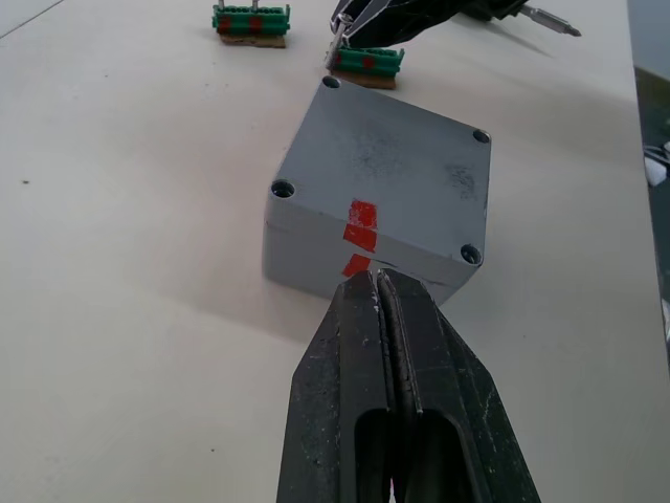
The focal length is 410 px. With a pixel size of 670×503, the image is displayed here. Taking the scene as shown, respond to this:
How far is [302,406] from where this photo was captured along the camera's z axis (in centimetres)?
6.2

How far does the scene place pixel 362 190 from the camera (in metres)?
0.142

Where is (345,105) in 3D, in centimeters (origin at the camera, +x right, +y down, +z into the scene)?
(0.4, -5.9, 16.3)

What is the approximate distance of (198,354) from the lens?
15.5cm

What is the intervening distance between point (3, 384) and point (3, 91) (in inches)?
5.82

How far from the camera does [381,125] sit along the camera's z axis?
6.37 inches

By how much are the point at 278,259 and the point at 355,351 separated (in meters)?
0.097

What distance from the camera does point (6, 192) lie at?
171 millimetres

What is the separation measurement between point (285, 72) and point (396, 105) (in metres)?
0.113

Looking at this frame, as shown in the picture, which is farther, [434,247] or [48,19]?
[48,19]

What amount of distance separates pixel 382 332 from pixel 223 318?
108 mm

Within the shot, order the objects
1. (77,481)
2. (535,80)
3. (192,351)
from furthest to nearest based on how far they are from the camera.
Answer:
(535,80)
(192,351)
(77,481)

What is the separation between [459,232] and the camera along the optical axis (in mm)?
144

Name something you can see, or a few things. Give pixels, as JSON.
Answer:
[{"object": "deep grey plastic box", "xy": [359, 263]}]

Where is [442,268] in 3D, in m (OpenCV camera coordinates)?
(0.037, 0.006, 0.141)

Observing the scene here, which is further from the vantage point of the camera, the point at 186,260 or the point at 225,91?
the point at 225,91

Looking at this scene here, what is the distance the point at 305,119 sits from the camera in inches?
6.28

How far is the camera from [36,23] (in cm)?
22.8
